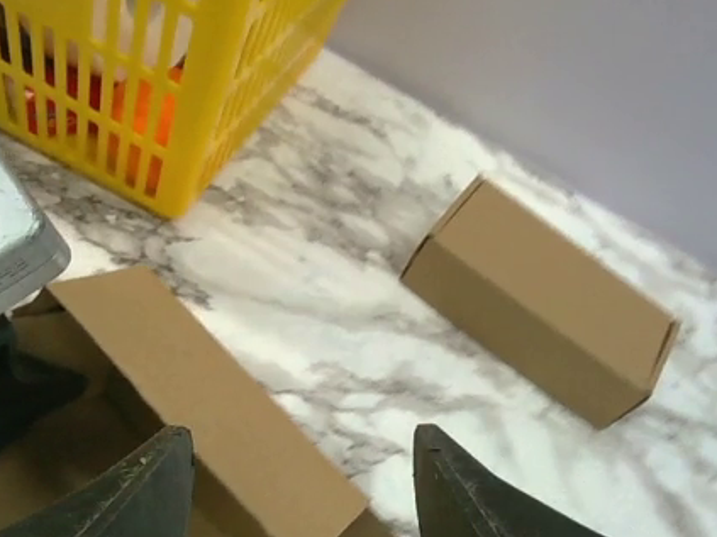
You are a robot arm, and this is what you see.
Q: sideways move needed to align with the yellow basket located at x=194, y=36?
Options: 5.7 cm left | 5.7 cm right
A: 5.7 cm left
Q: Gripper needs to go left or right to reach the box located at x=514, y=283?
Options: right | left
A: right
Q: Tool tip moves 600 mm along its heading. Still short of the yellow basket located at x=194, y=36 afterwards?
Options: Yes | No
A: No
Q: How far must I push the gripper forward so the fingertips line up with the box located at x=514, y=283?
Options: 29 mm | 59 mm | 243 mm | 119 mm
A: 243 mm
